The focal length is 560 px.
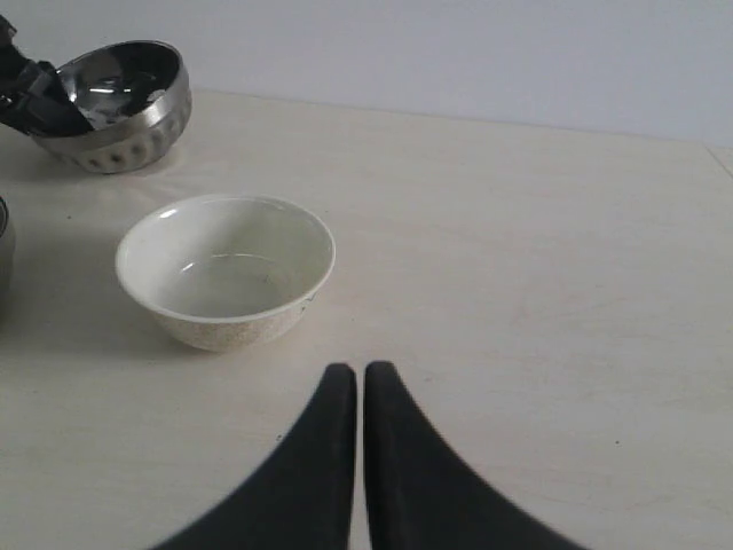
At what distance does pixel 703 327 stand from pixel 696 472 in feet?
0.45

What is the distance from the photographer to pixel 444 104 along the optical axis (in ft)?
2.22

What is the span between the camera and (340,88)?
2.204ft

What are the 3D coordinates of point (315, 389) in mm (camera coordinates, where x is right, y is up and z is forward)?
(-29, -81, 332)

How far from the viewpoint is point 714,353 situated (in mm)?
391

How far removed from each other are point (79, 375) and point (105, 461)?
63 millimetres

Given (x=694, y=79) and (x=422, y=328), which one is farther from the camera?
(x=694, y=79)

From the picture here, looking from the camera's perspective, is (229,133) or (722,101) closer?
(229,133)

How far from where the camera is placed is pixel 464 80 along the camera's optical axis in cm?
65.7

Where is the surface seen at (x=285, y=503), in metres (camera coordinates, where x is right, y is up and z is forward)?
(-0.009, -0.030, 0.068)

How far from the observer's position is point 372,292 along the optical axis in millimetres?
408

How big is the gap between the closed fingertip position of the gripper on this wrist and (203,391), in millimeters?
229

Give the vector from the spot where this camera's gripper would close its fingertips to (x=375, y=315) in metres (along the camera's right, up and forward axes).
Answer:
(0.007, -0.012, 0.268)

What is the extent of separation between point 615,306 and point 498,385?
0.13 metres

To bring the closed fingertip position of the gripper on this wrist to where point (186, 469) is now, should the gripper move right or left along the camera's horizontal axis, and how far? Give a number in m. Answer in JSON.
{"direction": "left", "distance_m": 0.089}

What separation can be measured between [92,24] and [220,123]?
192 mm

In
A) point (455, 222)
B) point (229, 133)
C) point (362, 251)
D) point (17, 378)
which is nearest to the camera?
point (17, 378)

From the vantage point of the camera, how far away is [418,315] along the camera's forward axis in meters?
0.39

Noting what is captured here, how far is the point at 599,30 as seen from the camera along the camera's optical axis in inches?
24.15

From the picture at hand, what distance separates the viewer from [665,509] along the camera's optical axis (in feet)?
0.96

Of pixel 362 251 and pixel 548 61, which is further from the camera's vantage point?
pixel 548 61

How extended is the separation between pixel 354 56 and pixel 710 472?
1.707ft

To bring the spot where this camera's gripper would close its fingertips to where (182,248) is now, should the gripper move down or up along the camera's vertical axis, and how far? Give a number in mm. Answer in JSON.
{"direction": "up", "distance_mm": 34}

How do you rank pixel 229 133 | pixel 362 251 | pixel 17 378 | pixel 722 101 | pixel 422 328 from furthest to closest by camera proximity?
pixel 722 101, pixel 229 133, pixel 362 251, pixel 422 328, pixel 17 378

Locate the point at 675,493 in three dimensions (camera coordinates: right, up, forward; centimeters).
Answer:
(16.4, -12.7, 30.1)

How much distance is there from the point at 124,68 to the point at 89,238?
6.96 inches

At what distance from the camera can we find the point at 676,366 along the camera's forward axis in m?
0.38
